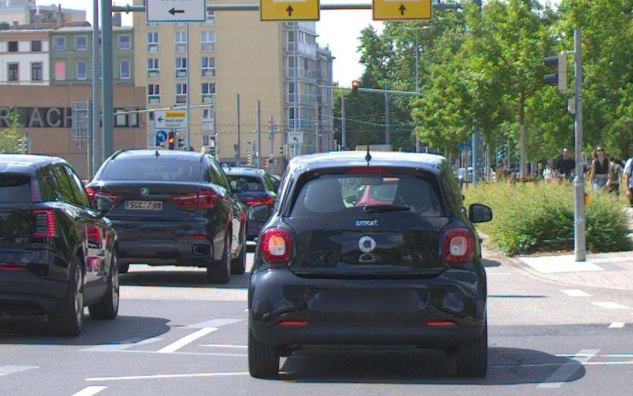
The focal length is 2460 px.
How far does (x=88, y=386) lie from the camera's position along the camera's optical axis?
16093 millimetres

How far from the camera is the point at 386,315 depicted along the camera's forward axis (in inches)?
634

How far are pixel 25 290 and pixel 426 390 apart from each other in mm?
5036

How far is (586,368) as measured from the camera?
17.3 m

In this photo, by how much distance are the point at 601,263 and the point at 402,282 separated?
19902 mm

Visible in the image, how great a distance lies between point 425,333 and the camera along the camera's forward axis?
1607 cm

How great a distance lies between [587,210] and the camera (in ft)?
133

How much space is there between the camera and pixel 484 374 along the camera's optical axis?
16.3m

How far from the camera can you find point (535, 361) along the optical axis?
1819 cm

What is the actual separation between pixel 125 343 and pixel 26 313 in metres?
0.98

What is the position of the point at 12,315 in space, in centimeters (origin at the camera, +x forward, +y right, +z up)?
(2003, -247, -95)

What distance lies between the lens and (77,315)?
20026mm

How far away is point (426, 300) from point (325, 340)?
31.1 inches

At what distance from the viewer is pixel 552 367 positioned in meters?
17.4

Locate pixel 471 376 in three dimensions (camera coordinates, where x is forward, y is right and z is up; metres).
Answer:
(16.81, 1.06, -1.21)

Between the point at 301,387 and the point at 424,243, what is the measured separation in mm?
1236

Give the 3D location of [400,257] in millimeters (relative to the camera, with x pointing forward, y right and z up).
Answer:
(16101, 550, -388)
